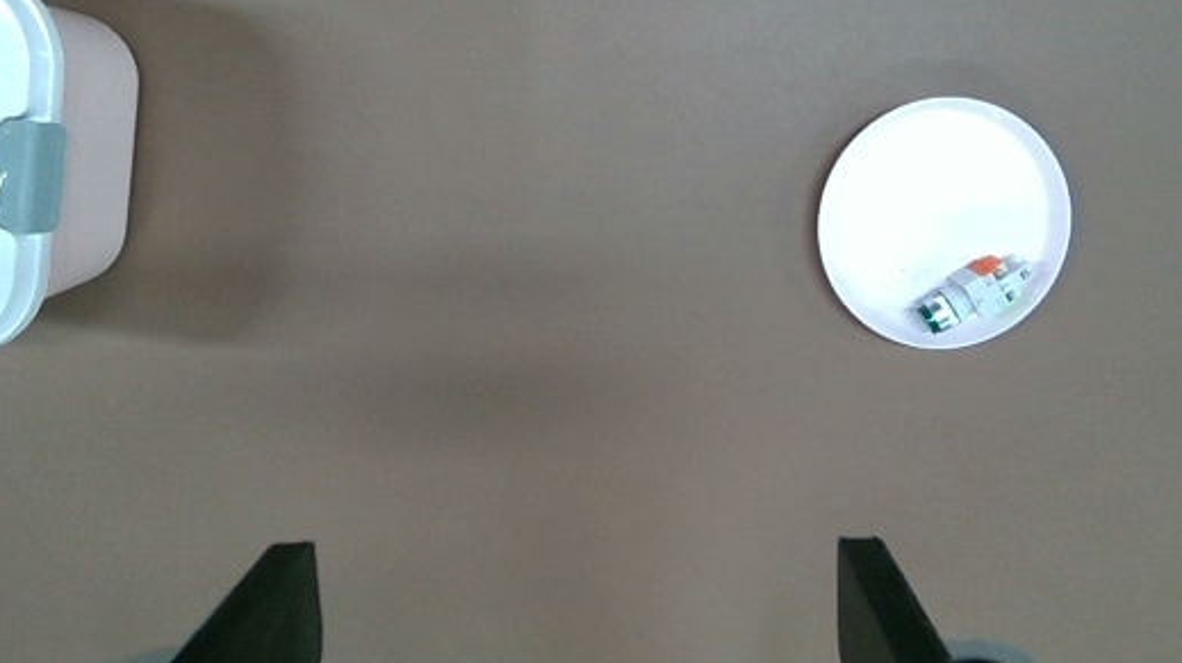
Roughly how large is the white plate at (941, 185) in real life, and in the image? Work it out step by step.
Actual size ≈ 18.4 cm
Opposite edges: (818, 223), (1069, 223)
Size in pixels = 1069 - 818 = 251 px
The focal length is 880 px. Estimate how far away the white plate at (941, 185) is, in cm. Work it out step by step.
Distance = focal length · actual size / size in pixels = 880 · 18.4 / 251 = 64.5 cm
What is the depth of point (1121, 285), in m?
0.66
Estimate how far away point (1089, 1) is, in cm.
63.5
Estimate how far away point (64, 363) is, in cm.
67.7
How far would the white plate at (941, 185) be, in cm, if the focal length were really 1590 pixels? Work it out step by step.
Distance = focal length · actual size / size in pixels = 1590 · 18.4 / 251 = 116.6 cm
